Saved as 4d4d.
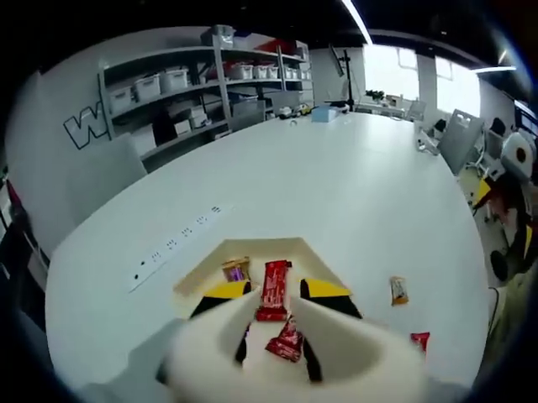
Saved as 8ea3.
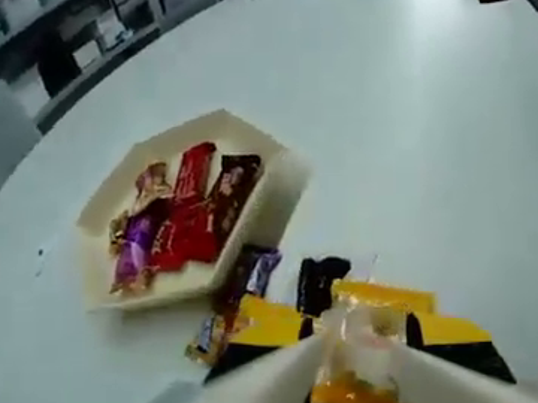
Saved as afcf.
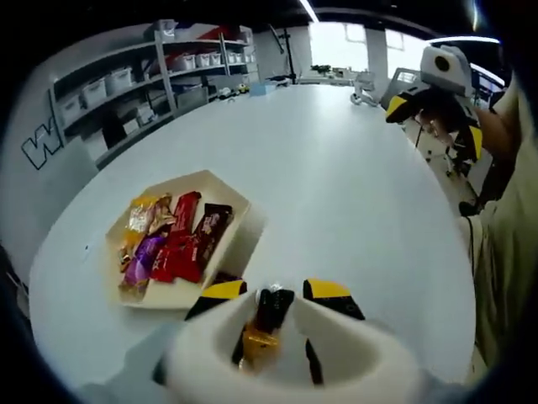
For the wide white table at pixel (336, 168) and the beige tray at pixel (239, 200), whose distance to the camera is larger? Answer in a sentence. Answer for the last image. The wide white table sits farther back.
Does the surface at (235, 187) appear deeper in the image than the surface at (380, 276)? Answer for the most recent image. yes
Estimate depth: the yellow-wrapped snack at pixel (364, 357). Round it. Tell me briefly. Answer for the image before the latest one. 5 in.
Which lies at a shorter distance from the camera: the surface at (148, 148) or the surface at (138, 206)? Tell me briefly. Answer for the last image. Should be the surface at (138, 206).
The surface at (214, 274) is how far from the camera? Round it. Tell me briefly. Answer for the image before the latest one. Estimated at 7 in.
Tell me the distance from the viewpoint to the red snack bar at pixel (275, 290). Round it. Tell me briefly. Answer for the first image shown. 8 in from the camera.
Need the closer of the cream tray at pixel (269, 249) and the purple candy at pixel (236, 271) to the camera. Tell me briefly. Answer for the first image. Should be the purple candy.
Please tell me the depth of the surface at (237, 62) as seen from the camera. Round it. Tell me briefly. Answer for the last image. Estimated at 109 in.
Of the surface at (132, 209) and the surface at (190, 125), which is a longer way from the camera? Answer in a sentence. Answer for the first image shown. The more distant is the surface at (190, 125).
